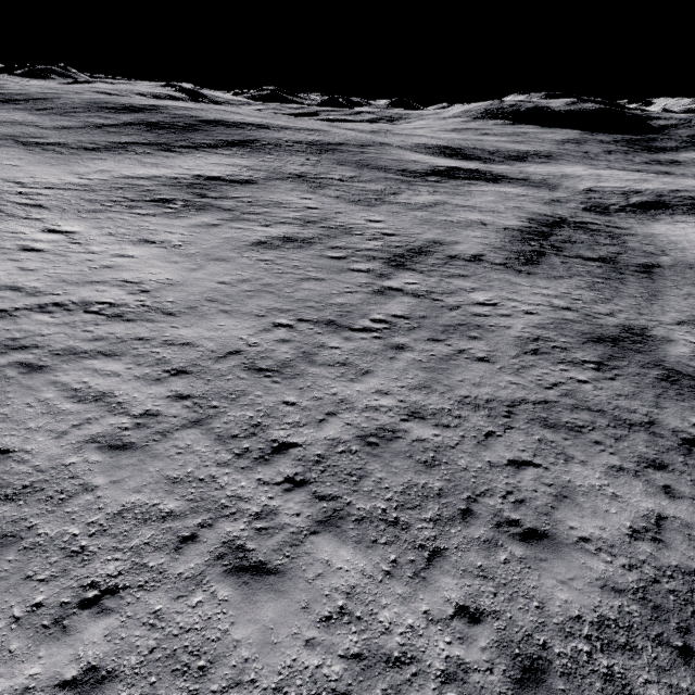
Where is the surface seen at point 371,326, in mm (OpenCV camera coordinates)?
(997, -864, 14180)

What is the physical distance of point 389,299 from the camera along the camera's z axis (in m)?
16.4

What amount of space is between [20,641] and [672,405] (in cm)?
1750

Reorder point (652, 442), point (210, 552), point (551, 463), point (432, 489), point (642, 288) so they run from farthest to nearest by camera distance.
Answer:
1. point (642, 288)
2. point (652, 442)
3. point (551, 463)
4. point (432, 489)
5. point (210, 552)

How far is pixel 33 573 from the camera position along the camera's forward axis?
222 inches

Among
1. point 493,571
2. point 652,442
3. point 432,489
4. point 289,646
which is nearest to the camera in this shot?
point 289,646

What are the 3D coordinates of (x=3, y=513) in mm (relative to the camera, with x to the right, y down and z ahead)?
(-6243, 3008, 6312)

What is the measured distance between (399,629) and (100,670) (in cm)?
447

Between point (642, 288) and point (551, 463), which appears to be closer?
point (551, 463)

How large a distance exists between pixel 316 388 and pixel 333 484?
334 centimetres

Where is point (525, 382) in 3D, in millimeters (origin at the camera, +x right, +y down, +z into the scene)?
(6203, 1233, 12141)

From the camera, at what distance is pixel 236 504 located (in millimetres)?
7227

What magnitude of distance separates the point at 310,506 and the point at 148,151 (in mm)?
49813

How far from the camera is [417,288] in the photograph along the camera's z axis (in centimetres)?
1766

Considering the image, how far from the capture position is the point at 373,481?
8.17 meters

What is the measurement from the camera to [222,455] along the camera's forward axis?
8.16 m

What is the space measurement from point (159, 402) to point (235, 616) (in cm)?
561

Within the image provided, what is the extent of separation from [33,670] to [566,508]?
1017 cm

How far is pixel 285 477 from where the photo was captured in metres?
7.95

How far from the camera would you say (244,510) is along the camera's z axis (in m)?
7.14

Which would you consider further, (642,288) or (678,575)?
(642,288)

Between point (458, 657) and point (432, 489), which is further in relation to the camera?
point (432, 489)

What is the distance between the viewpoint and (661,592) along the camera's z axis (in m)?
7.00
